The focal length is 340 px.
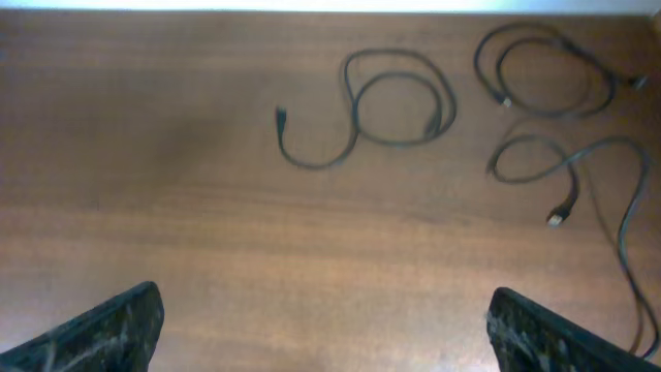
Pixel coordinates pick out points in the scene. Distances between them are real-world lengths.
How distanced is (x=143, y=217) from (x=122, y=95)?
250 millimetres

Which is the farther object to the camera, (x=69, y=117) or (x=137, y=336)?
(x=69, y=117)

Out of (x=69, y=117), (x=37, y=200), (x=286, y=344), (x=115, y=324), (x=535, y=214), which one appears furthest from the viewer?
(x=69, y=117)

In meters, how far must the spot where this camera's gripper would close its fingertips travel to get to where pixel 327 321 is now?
0.39

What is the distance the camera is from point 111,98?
0.61 meters

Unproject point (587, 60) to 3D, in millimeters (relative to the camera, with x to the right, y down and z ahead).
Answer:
(468, -224, 599)

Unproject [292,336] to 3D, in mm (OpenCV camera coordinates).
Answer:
(-47, 203, 447)

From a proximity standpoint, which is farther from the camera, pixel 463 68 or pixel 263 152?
pixel 463 68

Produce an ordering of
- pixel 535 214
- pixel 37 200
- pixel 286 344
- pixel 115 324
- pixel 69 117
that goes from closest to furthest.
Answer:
1. pixel 115 324
2. pixel 286 344
3. pixel 535 214
4. pixel 37 200
5. pixel 69 117

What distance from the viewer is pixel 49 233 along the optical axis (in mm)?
517

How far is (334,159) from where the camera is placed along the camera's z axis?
54.4 cm

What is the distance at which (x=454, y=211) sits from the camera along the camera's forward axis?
50.3 cm

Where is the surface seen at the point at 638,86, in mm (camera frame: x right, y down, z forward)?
(536, -169, 572)

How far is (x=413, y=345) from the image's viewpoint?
0.44 m

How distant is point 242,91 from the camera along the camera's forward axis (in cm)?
60.3

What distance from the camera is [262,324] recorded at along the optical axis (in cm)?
45.4

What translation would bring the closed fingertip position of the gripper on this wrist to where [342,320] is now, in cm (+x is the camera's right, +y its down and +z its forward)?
(2.0, 14.9, 35.7)

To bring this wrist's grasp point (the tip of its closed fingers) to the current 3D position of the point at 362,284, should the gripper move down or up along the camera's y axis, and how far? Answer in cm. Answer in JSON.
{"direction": "down", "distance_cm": 10.5}

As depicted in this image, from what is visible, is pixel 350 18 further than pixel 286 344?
Yes

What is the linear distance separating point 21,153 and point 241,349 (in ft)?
1.69

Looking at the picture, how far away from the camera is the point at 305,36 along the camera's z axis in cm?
64.6

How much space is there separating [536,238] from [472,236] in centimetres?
9.2

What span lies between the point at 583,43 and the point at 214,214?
0.72m

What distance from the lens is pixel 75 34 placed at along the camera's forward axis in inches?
26.65

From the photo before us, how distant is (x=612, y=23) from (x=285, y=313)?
2.573 ft

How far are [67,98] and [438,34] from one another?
27.74 inches

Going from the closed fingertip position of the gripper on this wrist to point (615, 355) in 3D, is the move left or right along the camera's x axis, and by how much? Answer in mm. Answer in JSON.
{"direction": "right", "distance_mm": 52}
